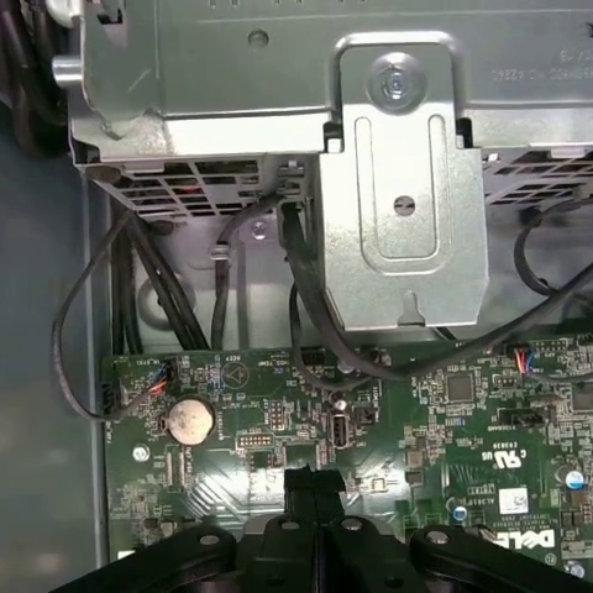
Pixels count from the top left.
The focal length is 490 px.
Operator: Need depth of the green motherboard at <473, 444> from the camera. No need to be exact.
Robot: 0.22 meters
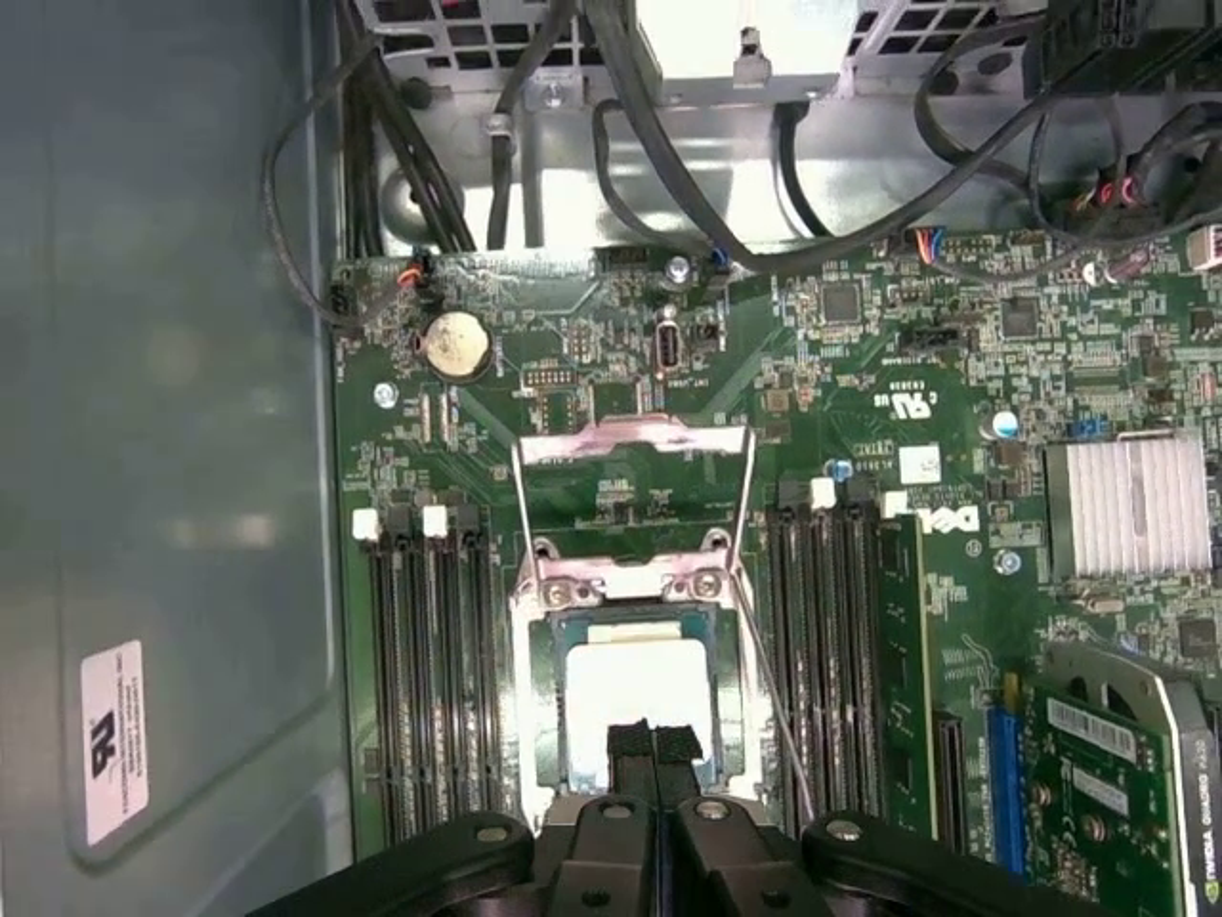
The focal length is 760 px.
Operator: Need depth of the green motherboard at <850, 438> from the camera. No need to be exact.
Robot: 0.24 meters
